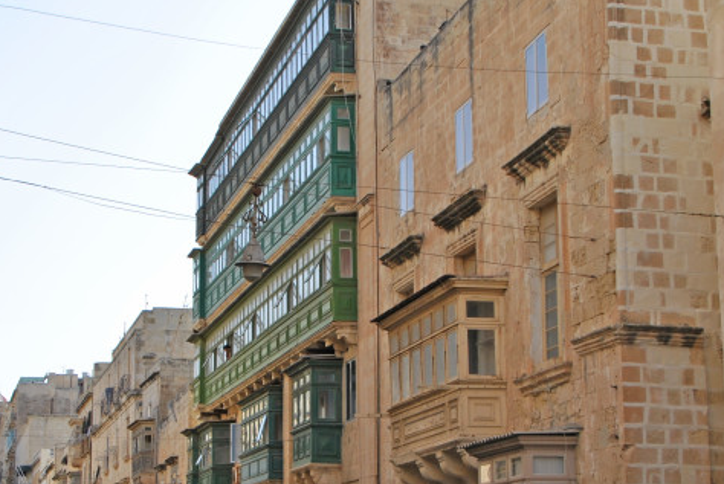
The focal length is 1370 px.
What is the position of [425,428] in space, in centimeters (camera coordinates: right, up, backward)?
(112, -329, -2421)

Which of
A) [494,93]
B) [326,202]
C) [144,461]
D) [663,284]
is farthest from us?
[144,461]

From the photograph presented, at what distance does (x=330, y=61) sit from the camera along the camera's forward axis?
3219cm

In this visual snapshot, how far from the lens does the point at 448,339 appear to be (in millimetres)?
23566

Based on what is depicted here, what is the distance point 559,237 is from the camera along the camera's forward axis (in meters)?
21.6

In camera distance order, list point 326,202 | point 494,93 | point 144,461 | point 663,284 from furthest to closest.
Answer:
point 144,461
point 326,202
point 494,93
point 663,284

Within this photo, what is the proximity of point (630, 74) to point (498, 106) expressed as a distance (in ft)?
12.8

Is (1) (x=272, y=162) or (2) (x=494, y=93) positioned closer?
(2) (x=494, y=93)

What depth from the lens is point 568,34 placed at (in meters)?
21.6

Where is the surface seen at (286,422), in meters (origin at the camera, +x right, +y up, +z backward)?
(-1.98, -4.72, -35.82)

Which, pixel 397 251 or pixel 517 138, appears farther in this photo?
pixel 397 251

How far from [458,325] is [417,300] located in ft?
5.91

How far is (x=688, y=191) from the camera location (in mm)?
20496

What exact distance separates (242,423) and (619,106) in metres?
22.5

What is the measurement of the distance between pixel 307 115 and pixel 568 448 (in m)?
14.9

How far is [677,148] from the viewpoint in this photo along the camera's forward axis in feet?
67.4

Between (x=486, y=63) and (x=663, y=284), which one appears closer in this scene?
(x=663, y=284)

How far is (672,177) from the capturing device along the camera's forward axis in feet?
66.9

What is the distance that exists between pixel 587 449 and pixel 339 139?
44.2ft

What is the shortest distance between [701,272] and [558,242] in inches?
95.8

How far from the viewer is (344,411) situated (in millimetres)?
32214

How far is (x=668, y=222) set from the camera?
66.5 feet

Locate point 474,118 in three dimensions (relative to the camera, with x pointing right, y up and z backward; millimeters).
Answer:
(2036, 2243, -25185)
